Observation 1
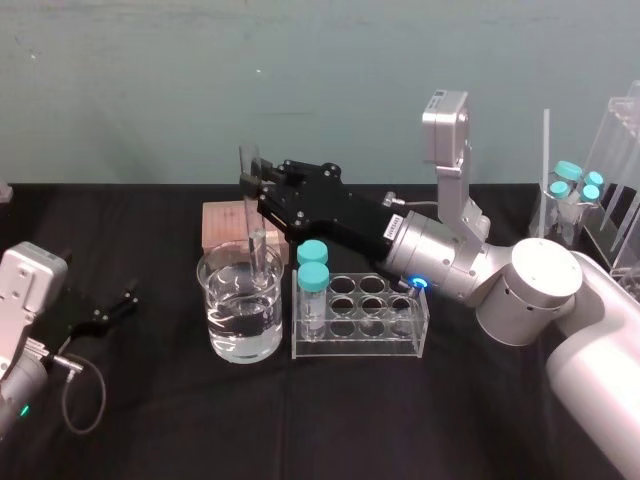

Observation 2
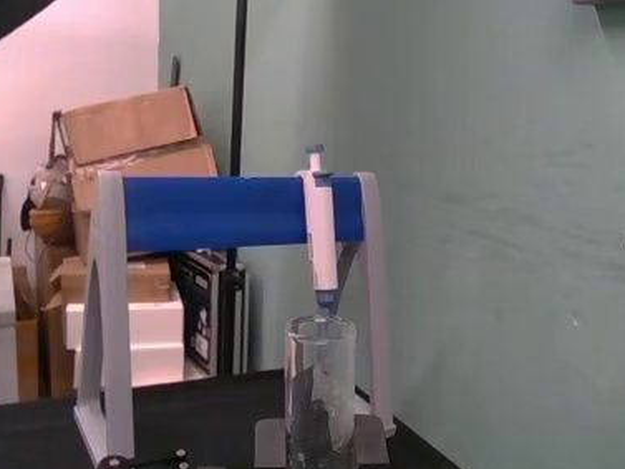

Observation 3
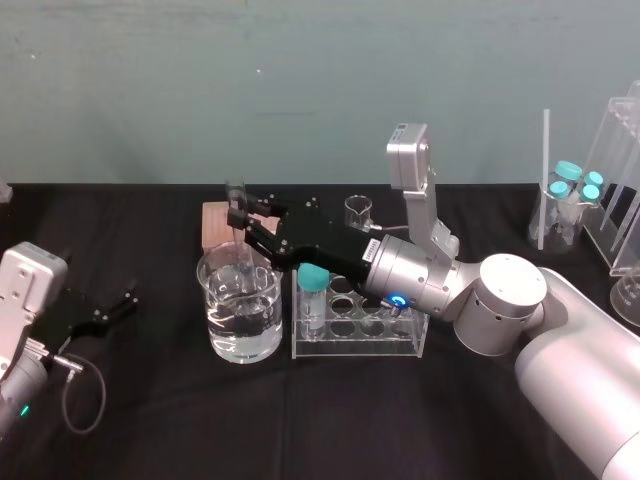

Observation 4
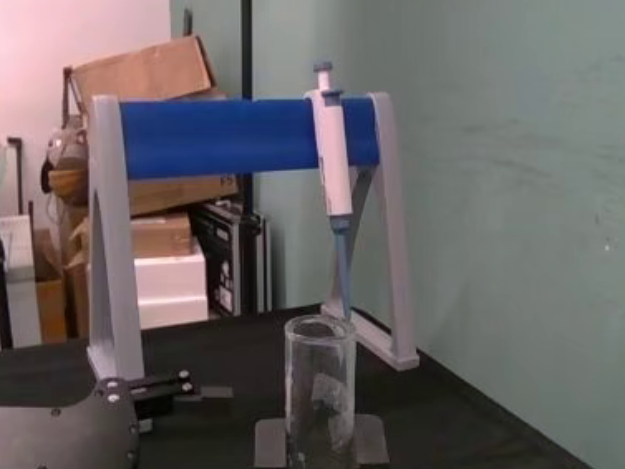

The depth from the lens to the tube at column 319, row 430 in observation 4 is 16 cm.
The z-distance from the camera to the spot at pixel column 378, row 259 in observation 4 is 128 cm.
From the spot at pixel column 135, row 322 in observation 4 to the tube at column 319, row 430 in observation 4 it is 41 cm.
